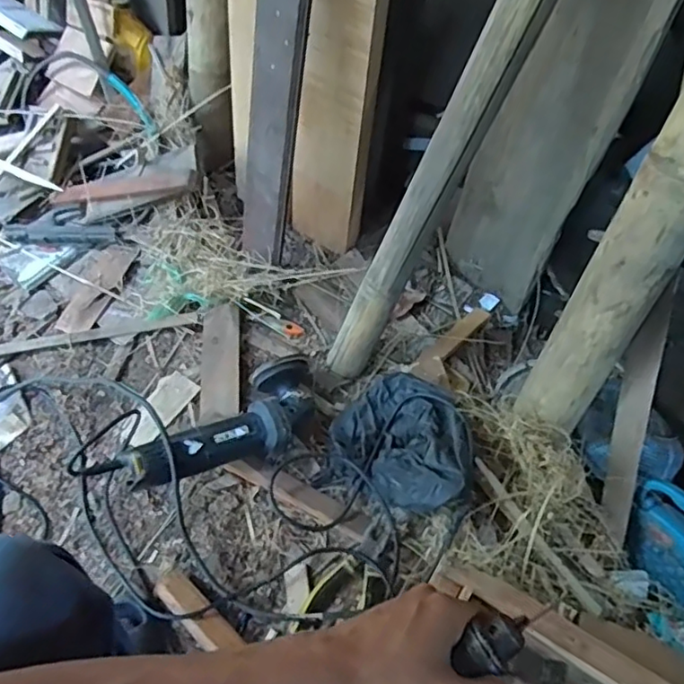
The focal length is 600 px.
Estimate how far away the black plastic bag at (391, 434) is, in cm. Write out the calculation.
Opposite edges: (328, 443), (471, 443)
Actual size ≈ 19.4 cm
Size in the image = 471 − 328 = 143 px
Distance = focal length × actual size ÷ size in the image = 600 × 19.4 ÷ 143 = 81.4 cm
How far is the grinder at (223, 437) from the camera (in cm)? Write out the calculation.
Opposite edges: (131, 489), (311, 378)
Actual size ≈ 28.8 cm
Size in the image = √((311 − 131)² + (489 − 378)²) = 211 px
Distance = focal length × actual size ÷ size in the image = 600 × 28.8 ÷ 211 = 81.9 cm
